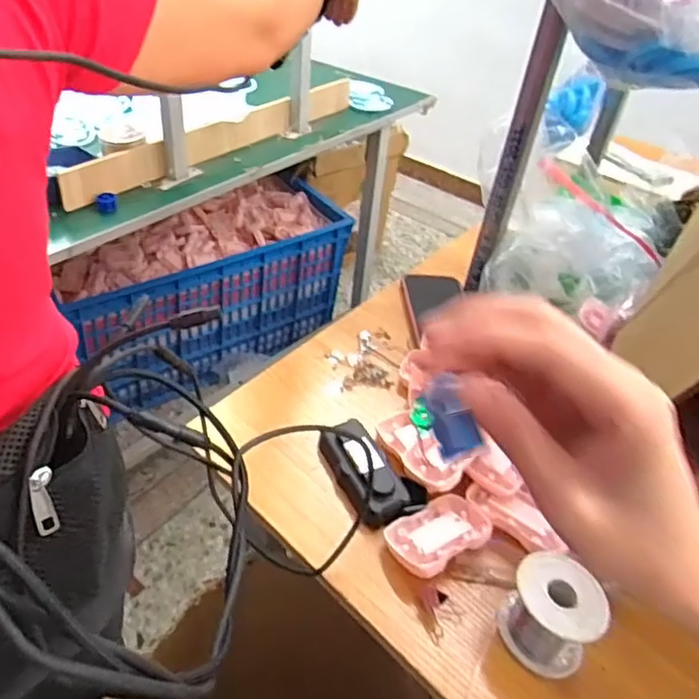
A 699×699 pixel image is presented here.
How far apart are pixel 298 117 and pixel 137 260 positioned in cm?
54.0

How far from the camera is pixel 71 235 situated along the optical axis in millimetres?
909

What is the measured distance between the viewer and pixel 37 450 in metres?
0.346

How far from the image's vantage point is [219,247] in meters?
1.486

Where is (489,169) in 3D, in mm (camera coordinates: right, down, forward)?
(172, -231, 754)

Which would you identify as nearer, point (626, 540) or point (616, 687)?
point (626, 540)

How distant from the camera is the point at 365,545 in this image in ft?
1.898

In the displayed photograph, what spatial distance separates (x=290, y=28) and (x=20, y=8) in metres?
0.277

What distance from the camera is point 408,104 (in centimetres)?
145.1

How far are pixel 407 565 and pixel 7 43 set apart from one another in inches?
19.42

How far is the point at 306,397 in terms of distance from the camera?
711mm

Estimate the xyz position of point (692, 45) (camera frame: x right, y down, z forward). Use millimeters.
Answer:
(288, -264, 518)

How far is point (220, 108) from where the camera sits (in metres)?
1.030

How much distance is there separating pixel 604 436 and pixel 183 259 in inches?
51.97

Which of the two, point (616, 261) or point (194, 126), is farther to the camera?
point (194, 126)

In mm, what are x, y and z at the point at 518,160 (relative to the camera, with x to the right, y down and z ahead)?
(197, -232, 720)

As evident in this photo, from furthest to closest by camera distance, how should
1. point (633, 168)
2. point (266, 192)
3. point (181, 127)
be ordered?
point (266, 192) > point (633, 168) > point (181, 127)

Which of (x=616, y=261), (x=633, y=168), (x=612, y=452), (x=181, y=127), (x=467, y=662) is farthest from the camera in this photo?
(x=633, y=168)

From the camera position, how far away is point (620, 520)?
0.800 feet

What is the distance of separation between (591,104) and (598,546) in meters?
0.818

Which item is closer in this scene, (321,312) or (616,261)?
(616,261)

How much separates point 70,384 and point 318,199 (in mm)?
1390

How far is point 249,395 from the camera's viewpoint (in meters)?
0.704
